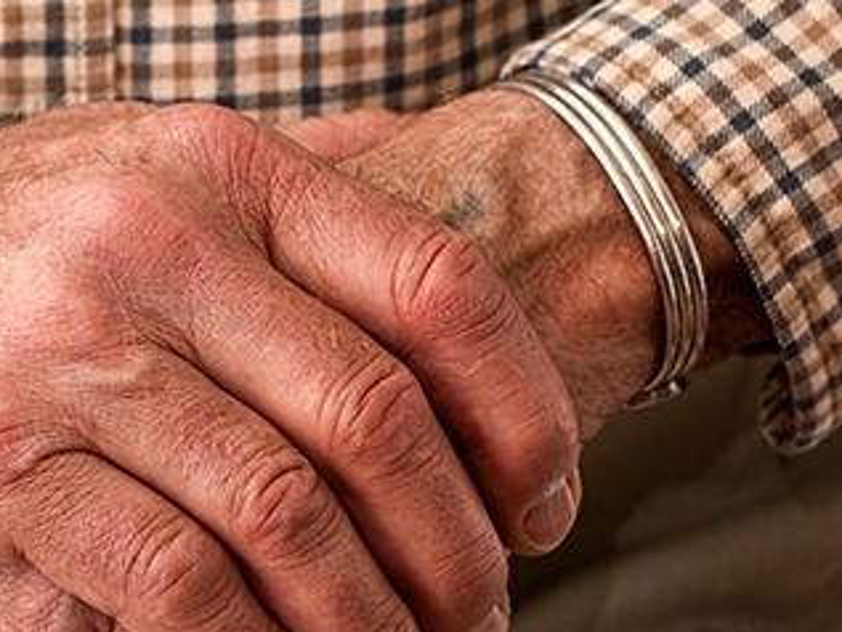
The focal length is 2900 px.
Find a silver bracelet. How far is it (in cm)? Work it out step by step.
Position in the image: (641, 213)
Edges: (559, 73), (699, 359)
Span in the image = sqrt((699 - 559)^2 + (359 - 73)^2) = 318 px
Physical span: about 6.3 cm
Depth = focal length * physical span / span in the image = 2900 * 6.3 / 318 = 57.5 cm
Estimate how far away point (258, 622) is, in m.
0.54
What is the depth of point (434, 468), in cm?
53.7
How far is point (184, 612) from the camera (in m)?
0.53
